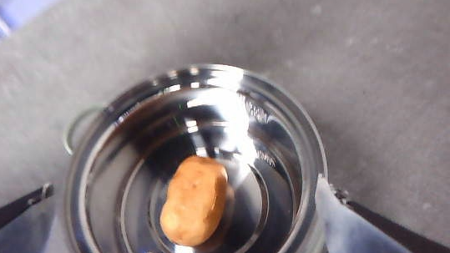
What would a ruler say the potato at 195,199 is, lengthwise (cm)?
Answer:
8.7 cm
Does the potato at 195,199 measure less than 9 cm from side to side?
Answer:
yes
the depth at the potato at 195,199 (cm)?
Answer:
35.4 cm
